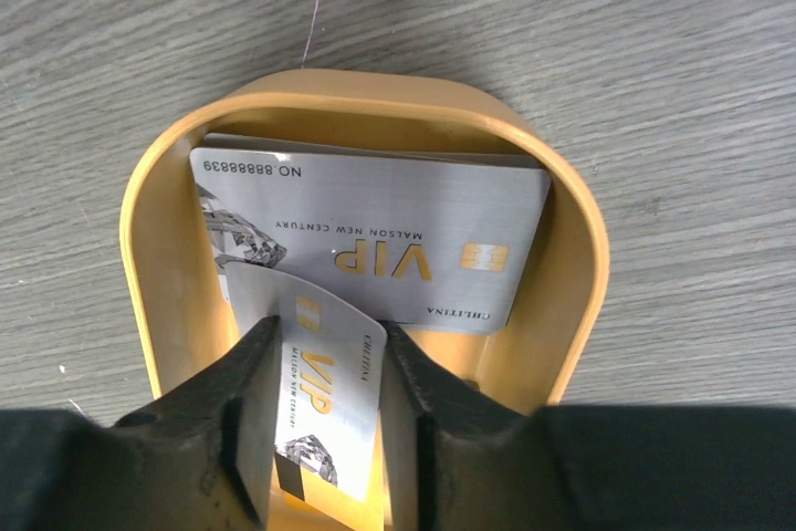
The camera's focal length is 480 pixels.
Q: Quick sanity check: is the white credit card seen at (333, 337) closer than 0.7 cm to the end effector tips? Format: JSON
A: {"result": false}
